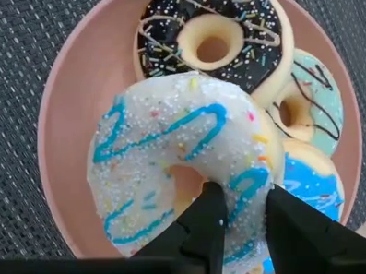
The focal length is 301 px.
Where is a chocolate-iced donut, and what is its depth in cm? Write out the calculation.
Location: (213, 31)
Edges: (142, 16), (292, 50)
Apparent span = sqrt((292 - 142)^2 + (50 - 16)^2) = 154 px
True span: about 7.4 cm
Depth = focal length * true span / apparent span = 301 * 7.4 / 154 = 14.5 cm
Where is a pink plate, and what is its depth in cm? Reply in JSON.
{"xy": [70, 95], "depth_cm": 14.2}
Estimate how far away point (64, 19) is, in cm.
16.0
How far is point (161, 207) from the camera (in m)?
0.108
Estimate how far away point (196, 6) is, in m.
0.145
